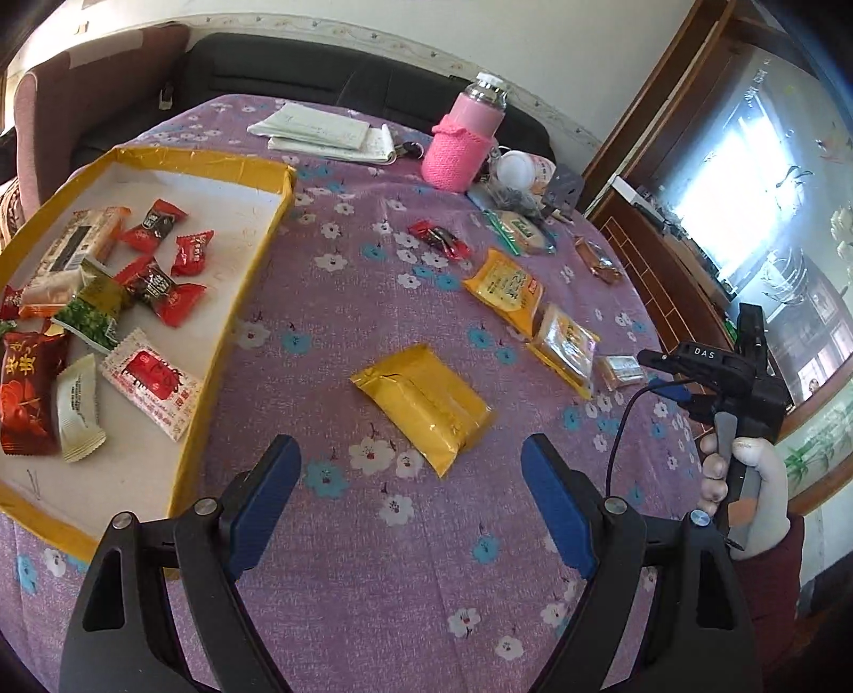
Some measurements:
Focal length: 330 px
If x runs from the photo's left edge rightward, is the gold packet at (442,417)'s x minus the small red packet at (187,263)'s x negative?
no
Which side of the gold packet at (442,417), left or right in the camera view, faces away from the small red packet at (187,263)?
right
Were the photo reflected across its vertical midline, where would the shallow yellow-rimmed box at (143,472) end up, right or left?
right
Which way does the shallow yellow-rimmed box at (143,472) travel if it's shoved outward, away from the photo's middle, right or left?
left
